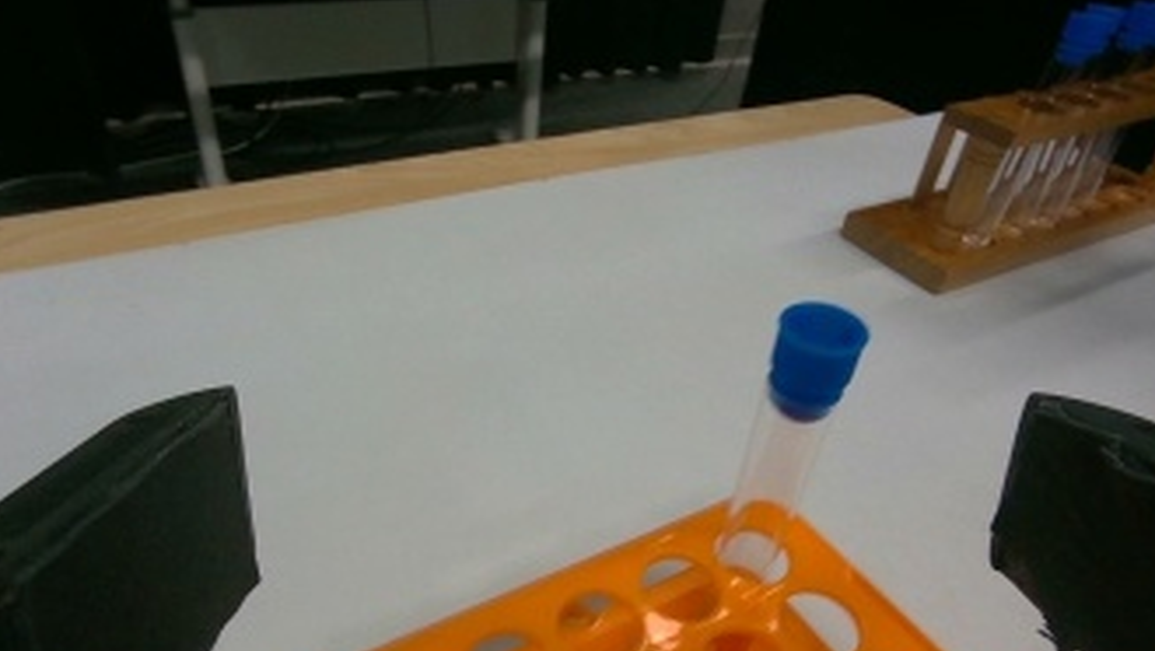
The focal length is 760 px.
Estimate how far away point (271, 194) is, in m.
0.453
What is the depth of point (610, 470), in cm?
27.2
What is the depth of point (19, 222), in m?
0.407
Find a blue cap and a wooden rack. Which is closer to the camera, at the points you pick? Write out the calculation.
Blue cap: at (824, 334), depth ~ 14.2 cm
Wooden rack: at (939, 232), depth ~ 38.7 cm
Depths: 14.2 < 38.7
Closer: blue cap
